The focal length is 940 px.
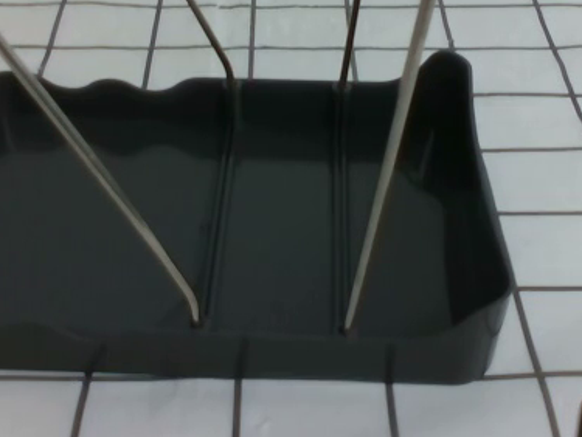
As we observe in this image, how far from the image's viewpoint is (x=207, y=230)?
0.357 meters

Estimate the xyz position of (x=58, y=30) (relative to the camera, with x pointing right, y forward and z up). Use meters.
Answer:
(-0.114, 0.462, 0.092)

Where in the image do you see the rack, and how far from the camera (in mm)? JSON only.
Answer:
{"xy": [218, 219], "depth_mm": 361}

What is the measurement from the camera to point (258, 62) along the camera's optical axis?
442 mm

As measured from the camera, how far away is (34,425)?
29.5 cm

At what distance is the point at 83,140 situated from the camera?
0.386m

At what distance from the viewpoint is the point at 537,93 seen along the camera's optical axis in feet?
1.399

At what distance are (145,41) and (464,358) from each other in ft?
0.789

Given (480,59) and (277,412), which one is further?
(480,59)

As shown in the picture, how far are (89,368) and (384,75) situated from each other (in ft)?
0.669

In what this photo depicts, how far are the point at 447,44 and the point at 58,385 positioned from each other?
25.4 centimetres

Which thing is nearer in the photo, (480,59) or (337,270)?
(337,270)

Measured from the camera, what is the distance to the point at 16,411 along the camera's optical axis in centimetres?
29.8

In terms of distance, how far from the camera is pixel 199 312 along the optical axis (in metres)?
0.324

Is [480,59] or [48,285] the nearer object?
[48,285]

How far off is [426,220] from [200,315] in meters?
0.097

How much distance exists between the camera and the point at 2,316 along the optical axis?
0.325 meters

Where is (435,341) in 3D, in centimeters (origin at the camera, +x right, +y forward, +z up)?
(4.4, 29.0, -3.8)
